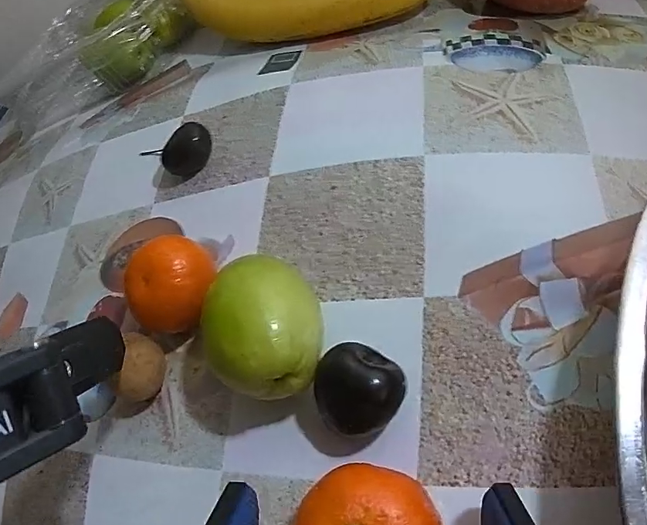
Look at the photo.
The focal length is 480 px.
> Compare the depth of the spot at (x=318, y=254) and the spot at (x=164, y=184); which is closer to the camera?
The spot at (x=318, y=254).
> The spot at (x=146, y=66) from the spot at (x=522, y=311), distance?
~29.9 cm.
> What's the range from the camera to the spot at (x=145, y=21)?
~27.8 cm.
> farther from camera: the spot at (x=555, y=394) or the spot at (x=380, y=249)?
The spot at (x=380, y=249).
